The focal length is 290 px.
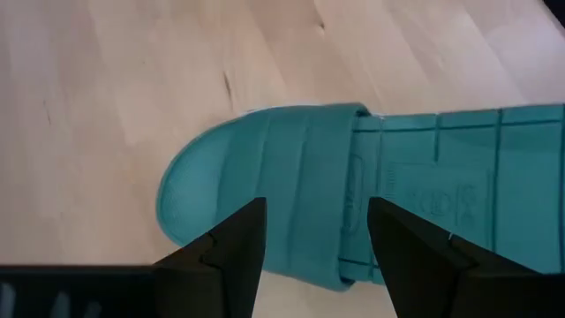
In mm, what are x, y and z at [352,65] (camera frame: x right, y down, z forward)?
(52, -75, 221)

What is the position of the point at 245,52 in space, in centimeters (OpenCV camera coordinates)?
(-3.3, -9.1, 23.7)

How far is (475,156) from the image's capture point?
0.445ft

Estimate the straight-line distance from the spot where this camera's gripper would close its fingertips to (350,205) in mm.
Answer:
37

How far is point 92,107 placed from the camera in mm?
247

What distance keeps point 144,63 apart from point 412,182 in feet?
0.777

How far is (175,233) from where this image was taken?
189 millimetres

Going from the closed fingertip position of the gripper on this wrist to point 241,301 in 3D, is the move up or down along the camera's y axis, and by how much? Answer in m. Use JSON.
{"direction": "down", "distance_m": 0.018}

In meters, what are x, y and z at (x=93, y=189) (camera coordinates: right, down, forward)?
(-0.156, 0.022, 0.231)

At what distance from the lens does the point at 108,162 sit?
0.768ft

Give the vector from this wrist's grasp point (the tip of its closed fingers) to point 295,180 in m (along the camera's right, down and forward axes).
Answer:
(-0.005, -0.009, 0.039)

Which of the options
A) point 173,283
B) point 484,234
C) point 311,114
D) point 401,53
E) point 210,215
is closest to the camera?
point 173,283

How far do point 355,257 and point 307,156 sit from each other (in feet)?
0.179

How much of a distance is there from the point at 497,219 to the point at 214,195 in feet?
0.511

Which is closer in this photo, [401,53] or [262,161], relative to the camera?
[262,161]

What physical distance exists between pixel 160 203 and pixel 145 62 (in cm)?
13.3

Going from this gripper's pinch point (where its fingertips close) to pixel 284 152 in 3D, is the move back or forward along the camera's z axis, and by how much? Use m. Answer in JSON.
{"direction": "forward", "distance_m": 0.046}

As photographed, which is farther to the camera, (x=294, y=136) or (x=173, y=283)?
(x=294, y=136)

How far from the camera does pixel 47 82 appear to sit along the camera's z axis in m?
0.260

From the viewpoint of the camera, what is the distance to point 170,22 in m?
0.254

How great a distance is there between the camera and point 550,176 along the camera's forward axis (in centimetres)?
12.9

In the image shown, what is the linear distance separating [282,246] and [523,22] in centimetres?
23.9

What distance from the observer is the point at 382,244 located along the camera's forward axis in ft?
0.273

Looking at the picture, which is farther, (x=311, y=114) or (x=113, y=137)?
(x=113, y=137)

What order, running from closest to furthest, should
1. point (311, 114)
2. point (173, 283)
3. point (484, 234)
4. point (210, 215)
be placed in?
point (173, 283), point (484, 234), point (311, 114), point (210, 215)

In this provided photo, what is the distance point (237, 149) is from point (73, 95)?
0.190 meters

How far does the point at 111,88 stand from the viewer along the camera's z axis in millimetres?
249
